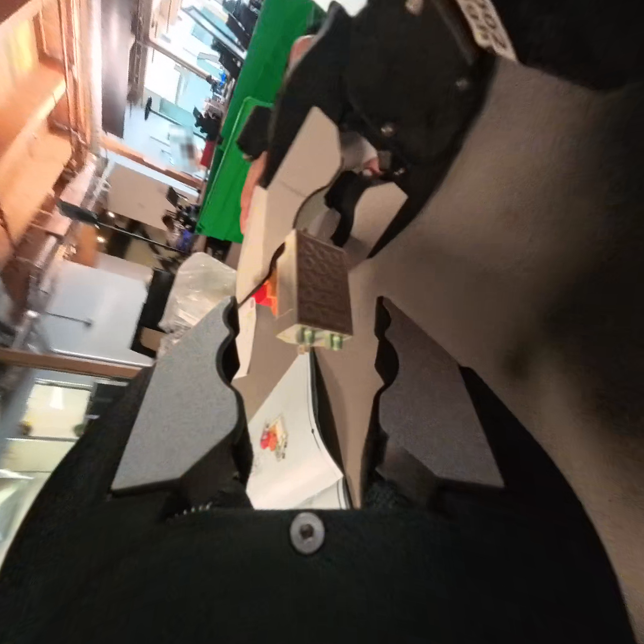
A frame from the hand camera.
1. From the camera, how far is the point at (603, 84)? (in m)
0.091 metres.
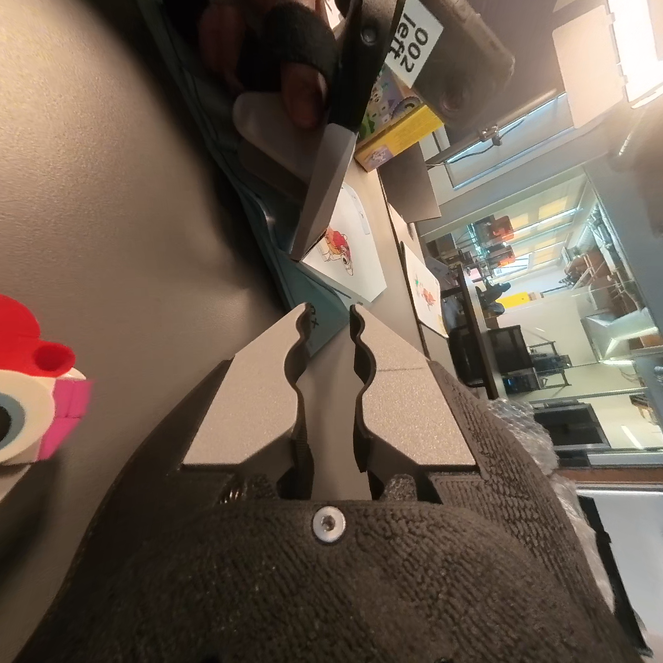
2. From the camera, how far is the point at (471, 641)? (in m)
0.038 metres.
